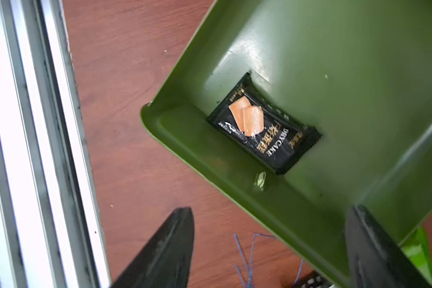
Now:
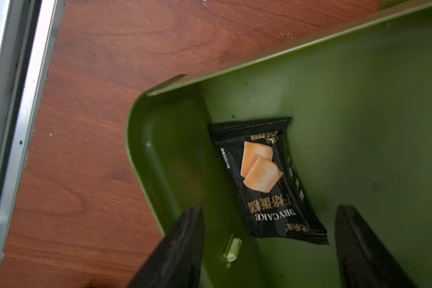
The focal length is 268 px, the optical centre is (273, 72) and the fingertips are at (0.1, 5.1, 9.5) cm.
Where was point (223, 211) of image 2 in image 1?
[246, 166]
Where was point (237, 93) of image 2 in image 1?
[209, 85]
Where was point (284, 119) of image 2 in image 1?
[245, 76]
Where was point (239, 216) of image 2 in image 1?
[259, 164]
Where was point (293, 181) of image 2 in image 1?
[275, 110]
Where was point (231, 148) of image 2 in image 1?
[224, 117]
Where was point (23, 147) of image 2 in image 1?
[98, 231]
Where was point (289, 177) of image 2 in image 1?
[270, 110]
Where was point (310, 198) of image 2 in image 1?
[294, 116]
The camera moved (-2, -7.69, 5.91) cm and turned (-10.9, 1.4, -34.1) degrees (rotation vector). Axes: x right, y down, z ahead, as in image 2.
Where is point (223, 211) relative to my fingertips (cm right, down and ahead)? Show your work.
In image 1: (246, 166)
Lens distortion: small
Corrected for the turn = (246, 166) rotated by (10.9, -1.4, 34.1) degrees = (209, 83)
Parallax in y = 83 - 211 = -128 px
Pixels from centre = 83 - 72 = 11 px
Depth = (focal length × move down - pixels from centre × move ahead) / parallax = (268 × (-7.69) - 11 × 5.91) / (-128) = (-2060.92 - 65.01) / (-128) = -2125.93 / (-128) = 16.6 cm
Right of the camera ≈ -3.1 cm
Down from the camera ≈ 8.0 cm
From the fingertips = (right, down, depth) - fingertips = (-3.1, 8.0, 16.6) - (0.1, 5.1, 9.5) = (-3.2, 2.9, 7.1) cm
Would the fingertips close on that exact spot? no
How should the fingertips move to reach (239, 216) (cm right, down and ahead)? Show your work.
In image 1: (259, 164)
Lens distortion: small
Corrected for the turn = (259, 164) rotated by (10.9, -1.4, 34.1) degrees = (220, 89)
Parallax in y = 89 - 216 = -127 px
Pixels from centre = 89 - 72 = 17 px
Depth = (focal length × move down - pixels from centre × move ahead) / parallax = (268 × (-7.69) - 17 × 5.91) / (-127) = (-2060.92 - 100.47) / (-127) = -2161.39 / (-127) = 17.0 cm
Right of the camera ≈ -2.1 cm
Down from the camera ≈ 8.5 cm
From the fingertips = (right, down, depth) - fingertips = (-2.1, 8.5, 17.0) - (0.1, 5.1, 9.5) = (-2.2, 3.4, 7.5) cm
Would the fingertips close on that exact spot? no
